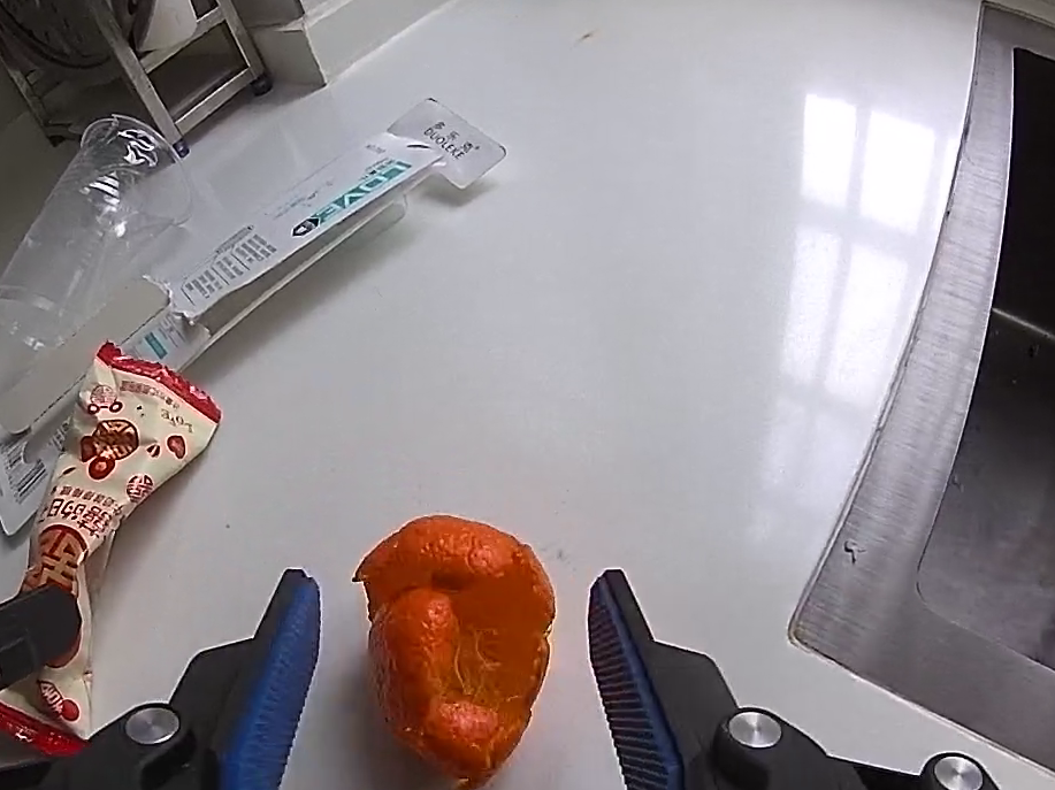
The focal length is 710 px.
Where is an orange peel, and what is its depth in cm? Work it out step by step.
Pixel: (461, 647)
Endpoints: (371, 668), (551, 637)
Apparent size = sqrt((551 - 371)^2 + (668 - 637)^2) = 183 px
True size ≈ 3.5 cm
Depth = focal length * true size / apparent size = 710 * 3.5 / 183 = 13.6 cm
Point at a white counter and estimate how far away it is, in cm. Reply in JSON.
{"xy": [680, 245], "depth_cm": 22.0}
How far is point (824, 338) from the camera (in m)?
0.184
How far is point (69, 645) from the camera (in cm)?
15.8
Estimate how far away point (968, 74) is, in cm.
24.8
